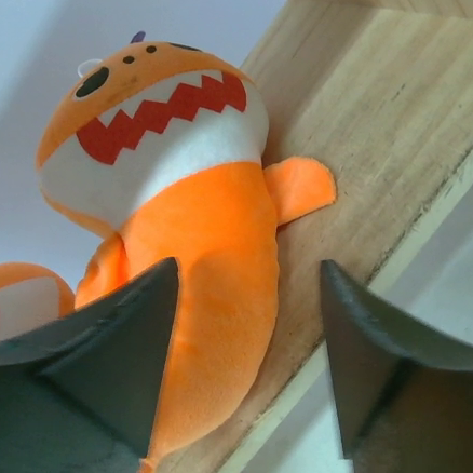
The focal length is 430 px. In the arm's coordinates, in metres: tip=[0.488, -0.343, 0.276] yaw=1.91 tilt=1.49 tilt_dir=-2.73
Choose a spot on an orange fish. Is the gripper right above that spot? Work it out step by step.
Orange fish: pixel (152, 146)
Spot straight below the gripper: (321, 304)
Offset right in the image ≈ -0.031 m
Offset up in the image ≈ 0.056 m
Image right, in the arm's axes = (cos(yaw), sin(yaw)) = (cos(1.91), sin(1.91)) = (-0.333, 0.943)
Image up, in the arm's axes = (-sin(yaw), cos(yaw)) = (-0.943, -0.333)
Move = offset right × image right + offset up × image up = -0.031 × (-0.333, 0.943) + 0.056 × (-0.943, -0.333) = (-0.042, -0.048) m
New position = tip + move = (0.488, -0.343) + (-0.042, -0.048) = (0.446, -0.391) m
Distance to move = √((-0.042)² + (-0.048)²) = 0.064 m
Lined up (within 0.02 m)? 0.064 ≥ 0.02, so no
